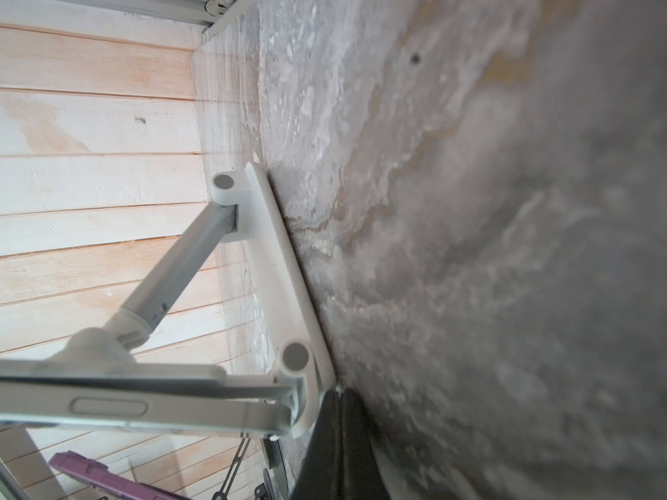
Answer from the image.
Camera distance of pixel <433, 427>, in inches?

It's about 2.5 inches away.

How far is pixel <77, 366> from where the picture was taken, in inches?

3.4 inches or so.

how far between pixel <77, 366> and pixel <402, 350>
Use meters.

Around 0.098 meters.

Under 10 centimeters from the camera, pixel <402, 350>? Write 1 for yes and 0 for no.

1

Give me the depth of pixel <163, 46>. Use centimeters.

Pixel <163, 46> sits about 35.0 centimeters away.

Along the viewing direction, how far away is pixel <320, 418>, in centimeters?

The camera is 7.9 centimeters from pixel <320, 418>.

